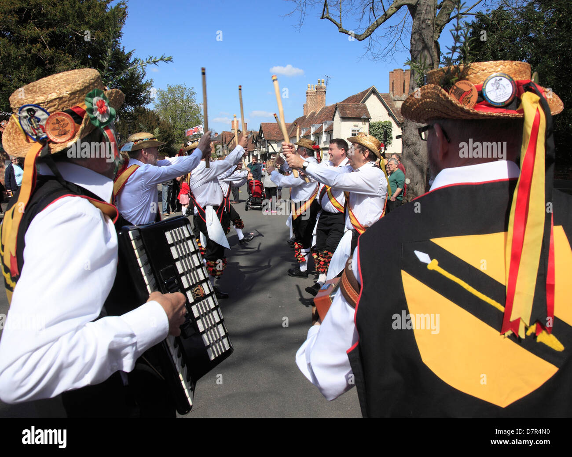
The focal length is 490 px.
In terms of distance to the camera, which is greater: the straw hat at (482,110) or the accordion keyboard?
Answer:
The accordion keyboard
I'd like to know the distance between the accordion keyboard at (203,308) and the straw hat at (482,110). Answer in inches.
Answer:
Around 32.6in
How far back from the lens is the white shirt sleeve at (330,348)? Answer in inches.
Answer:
Around 37.8in
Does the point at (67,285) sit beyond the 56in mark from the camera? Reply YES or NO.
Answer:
NO
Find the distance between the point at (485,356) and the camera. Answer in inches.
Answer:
Around 33.1in
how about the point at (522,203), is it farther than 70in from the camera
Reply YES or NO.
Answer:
NO
